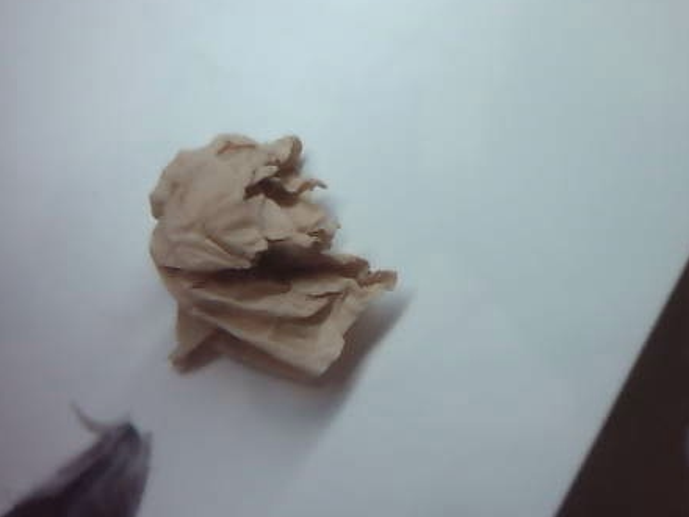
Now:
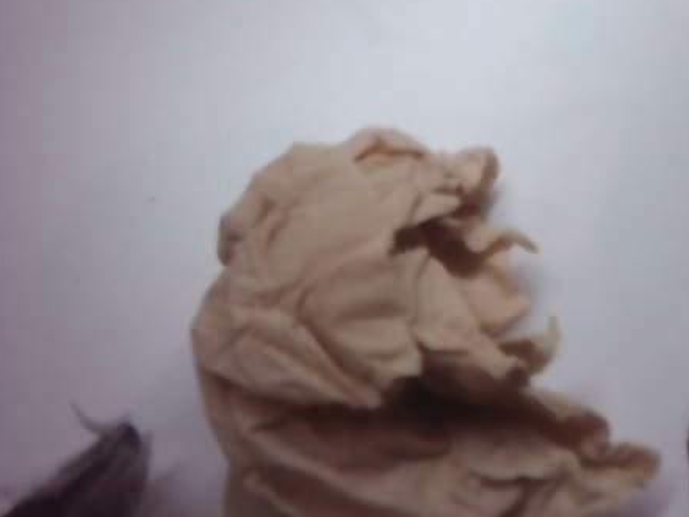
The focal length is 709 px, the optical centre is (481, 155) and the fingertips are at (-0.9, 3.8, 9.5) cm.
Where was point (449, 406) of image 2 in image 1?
[287, 269]
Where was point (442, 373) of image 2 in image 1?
[279, 250]
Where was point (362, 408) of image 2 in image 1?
[242, 268]
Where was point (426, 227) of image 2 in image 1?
[262, 184]
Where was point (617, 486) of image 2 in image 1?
[376, 290]
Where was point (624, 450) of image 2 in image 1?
[378, 273]
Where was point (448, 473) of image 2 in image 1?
[291, 296]
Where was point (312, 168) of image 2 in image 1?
[194, 162]
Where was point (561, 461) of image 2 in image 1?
[346, 282]
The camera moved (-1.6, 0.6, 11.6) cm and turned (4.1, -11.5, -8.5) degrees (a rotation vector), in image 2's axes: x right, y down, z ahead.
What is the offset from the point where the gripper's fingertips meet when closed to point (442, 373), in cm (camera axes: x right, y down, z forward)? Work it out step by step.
In image 1: (279, 250)
Lens distortion: small
Without the rotation = (279, 250) rotated by (-4.1, 11.5, 8.5) degrees = (410, 278)
Disparity in y = 278 − 373 = -95 px
Pixels from centre = 278 − 155 = 123 px
Depth = (focal length × move down − pixels from centre × move ahead) / disparity = (709 × 0.6 − 123 × 11.6) / (-95) = (425.4 − 1426.8) / (-95) = -1001.4 / (-95) = 10.5 cm
Right of the camera = (x − centre x) × depth / focal length = (442 − 481) × 10.5 / 709 = -0.6 cm
Down from the camera = (y − centre y) × depth / focal length = (373 − 155) × 10.5 / 709 = 3.2 cm
Offset = (right, down, depth) − fingertips = (-0.6, 3.2, 10.5) − (-0.9, 3.8, 9.5) = (0.3, -0.6, 1.0) cm
Would the fingertips close on that exact spot? maybe
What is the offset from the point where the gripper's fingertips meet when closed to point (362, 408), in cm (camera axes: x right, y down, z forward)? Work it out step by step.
In image 1: (242, 268)
Lens distortion: small
Without the rotation = (242, 268) rotated by (-4.1, 11.5, 8.5) degrees = (373, 289)
Disparity in y = 289 − 408 = -119 px
Pixels from centre = 289 − 155 = 134 px
Depth = (focal length × move down − pixels from centre × move ahead) / disparity = (709 × 0.6 − 134 × 11.6) / (-119) = (425.4 − 1554.4) / (-119) = -1129 / (-119) = 9.5 cm
Right of the camera = (x − centre x) × depth / focal length = (362 − 481) × 9.5 / 709 = -1.6 cm
Down from the camera = (y − centre y) × depth / focal length = (408 − 155) × 9.5 / 709 = 3.4 cm
Offset = (right, down, depth) − fingertips = (-1.6, 3.4, 9.5) − (-0.9, 3.8, 9.5) = (-0.7, -0.4, 0.0) cm
Would the fingertips close on that exact spot? yes
